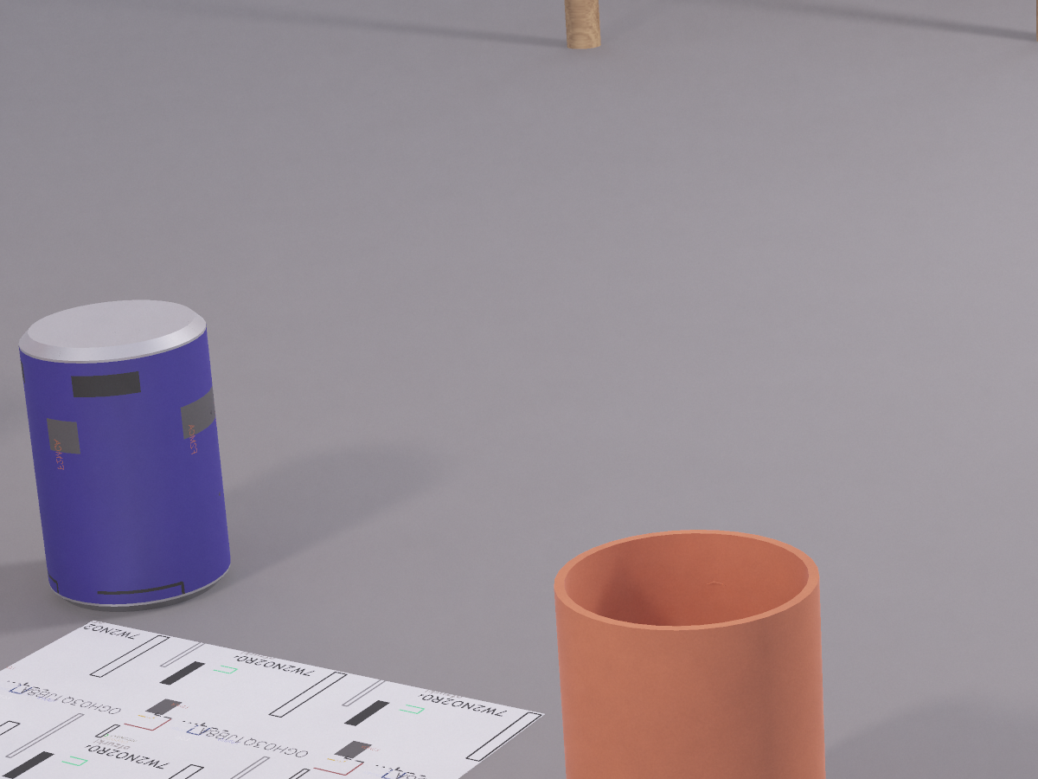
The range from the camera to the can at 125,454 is 101.8 cm.
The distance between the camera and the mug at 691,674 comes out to 73.4 cm.
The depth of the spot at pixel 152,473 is 102.3 cm.
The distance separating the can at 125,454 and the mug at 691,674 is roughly 35.2 cm.
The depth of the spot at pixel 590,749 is 75.8 cm.
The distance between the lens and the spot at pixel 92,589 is 103.8 cm.
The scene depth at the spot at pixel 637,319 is 138.6 cm.
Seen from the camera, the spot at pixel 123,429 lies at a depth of 101.5 cm.
